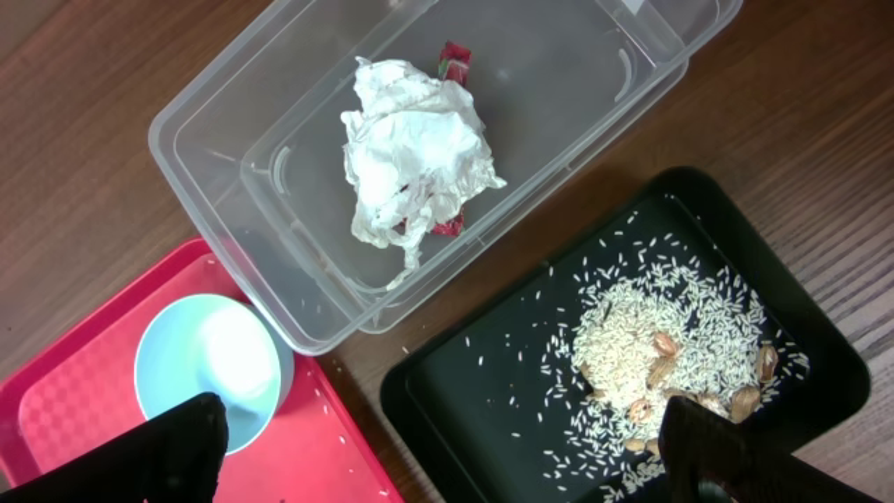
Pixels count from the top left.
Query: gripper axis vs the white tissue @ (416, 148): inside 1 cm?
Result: No.
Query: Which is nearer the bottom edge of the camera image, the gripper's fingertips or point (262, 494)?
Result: Point (262, 494).
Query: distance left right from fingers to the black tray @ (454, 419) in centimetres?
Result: 0.8 cm right.
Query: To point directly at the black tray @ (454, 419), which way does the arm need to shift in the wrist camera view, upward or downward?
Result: Down.
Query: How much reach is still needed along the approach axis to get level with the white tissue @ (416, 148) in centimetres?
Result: Around 24.1 cm.
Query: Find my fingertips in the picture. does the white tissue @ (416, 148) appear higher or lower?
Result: Higher.
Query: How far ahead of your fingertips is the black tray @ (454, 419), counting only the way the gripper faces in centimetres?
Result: Around 19.2 cm.
